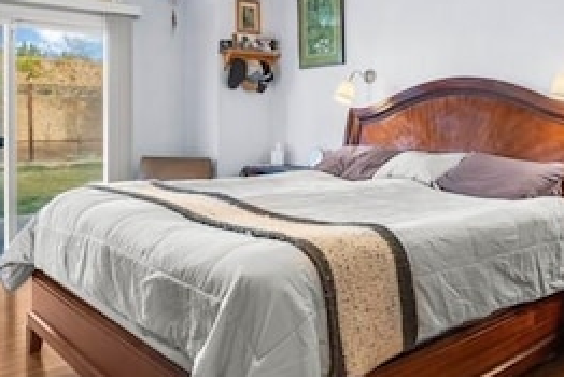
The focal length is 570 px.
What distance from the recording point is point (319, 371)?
1752 millimetres

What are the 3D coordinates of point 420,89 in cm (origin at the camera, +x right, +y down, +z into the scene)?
(100, -72, 401)

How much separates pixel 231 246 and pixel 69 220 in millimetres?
1154

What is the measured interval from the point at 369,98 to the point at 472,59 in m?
0.98

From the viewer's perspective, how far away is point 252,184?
3492 mm

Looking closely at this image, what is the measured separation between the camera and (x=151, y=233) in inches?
86.1

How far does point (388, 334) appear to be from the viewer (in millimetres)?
2001

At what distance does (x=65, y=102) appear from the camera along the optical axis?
5026 mm

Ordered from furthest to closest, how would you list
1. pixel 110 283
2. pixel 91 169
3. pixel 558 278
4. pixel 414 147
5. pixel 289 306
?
pixel 91 169
pixel 414 147
pixel 558 278
pixel 110 283
pixel 289 306

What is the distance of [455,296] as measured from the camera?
2.25 m

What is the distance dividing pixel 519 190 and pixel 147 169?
3.28 metres

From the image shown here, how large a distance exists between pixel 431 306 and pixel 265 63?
142 inches

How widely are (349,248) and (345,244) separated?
21 mm

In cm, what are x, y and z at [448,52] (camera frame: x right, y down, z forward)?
(119, -98, 393)

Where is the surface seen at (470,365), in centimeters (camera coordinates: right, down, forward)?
(76, 68, 240)

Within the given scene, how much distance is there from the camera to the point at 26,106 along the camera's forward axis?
15.8 feet

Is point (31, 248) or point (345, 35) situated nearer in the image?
point (31, 248)

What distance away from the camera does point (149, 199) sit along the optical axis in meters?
2.71

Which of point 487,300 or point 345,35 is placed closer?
point 487,300

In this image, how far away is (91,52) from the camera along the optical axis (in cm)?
509

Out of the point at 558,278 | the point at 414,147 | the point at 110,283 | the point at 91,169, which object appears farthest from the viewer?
the point at 91,169

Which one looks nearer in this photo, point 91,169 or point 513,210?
point 513,210

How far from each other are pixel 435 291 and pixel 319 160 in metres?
2.60
